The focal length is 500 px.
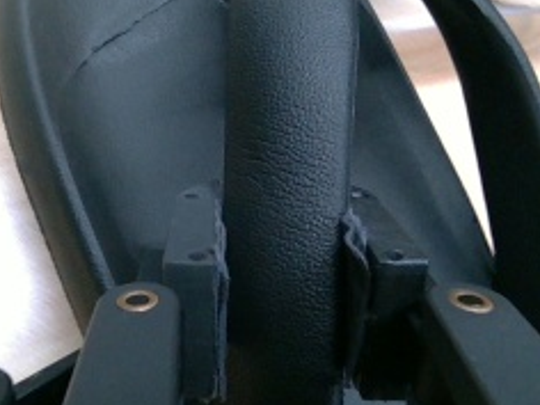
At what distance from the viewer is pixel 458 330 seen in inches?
2.74

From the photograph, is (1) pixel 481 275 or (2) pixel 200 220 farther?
(1) pixel 481 275

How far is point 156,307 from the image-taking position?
0.231ft

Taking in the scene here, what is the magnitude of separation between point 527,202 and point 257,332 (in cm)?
13.5

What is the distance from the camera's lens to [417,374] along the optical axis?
80mm

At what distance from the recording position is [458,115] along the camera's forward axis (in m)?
0.258

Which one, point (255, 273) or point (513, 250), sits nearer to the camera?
point (255, 273)

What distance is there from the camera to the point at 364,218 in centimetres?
9.6

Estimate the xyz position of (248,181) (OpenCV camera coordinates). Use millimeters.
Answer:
(-4, -4, 94)

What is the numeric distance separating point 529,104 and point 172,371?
169 millimetres

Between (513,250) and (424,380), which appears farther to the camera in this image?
(513,250)

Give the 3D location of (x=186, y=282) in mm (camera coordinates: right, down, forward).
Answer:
(-13, 12, 76)

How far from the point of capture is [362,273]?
8.4 cm

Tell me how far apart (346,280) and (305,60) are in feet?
0.136

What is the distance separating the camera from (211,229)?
0.282 feet

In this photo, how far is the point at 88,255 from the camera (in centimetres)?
11.1

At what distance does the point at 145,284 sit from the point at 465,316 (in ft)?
0.155

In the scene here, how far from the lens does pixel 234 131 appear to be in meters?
0.096

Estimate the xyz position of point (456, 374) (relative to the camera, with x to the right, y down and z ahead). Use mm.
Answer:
(24, 22, 65)

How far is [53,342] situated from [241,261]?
8.9 centimetres
